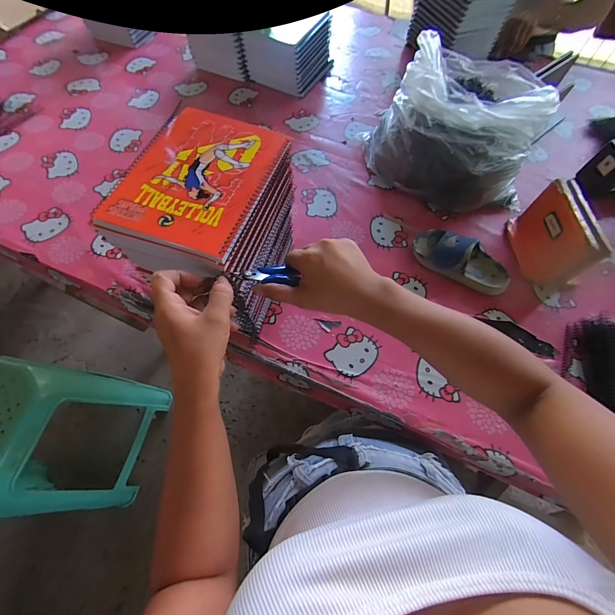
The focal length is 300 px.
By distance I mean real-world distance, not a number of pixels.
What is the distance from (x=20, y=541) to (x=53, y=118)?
4.644 ft

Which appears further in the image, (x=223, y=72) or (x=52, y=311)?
(x=52, y=311)

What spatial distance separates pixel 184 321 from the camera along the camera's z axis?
10.11 inches

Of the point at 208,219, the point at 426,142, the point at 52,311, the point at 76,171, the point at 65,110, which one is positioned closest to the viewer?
the point at 208,219

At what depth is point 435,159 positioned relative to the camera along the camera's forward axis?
1.824 feet

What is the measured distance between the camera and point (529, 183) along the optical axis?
683mm

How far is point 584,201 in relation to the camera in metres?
0.498

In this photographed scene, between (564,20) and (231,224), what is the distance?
1.492 metres

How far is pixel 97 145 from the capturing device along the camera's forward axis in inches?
26.86

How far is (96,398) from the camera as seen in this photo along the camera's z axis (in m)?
0.860

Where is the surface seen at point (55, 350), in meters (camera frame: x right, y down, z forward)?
(-1.154, 0.197, 1.356)

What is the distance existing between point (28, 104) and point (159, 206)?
2.581ft

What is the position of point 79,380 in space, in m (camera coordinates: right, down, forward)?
(-0.656, 0.209, 0.853)

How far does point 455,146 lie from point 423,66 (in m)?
0.146

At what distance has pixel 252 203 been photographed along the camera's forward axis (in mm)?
323

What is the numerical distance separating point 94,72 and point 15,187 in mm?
432

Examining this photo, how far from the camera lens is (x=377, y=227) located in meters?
0.606

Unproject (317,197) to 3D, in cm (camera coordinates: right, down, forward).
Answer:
(2.1, -23.8, 63.9)

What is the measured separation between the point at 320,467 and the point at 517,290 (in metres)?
0.462

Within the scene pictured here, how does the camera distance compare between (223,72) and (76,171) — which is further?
(223,72)

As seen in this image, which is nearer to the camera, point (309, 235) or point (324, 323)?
point (324, 323)

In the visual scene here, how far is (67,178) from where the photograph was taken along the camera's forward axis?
639mm

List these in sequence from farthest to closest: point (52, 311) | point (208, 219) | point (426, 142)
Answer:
point (52, 311) > point (426, 142) > point (208, 219)
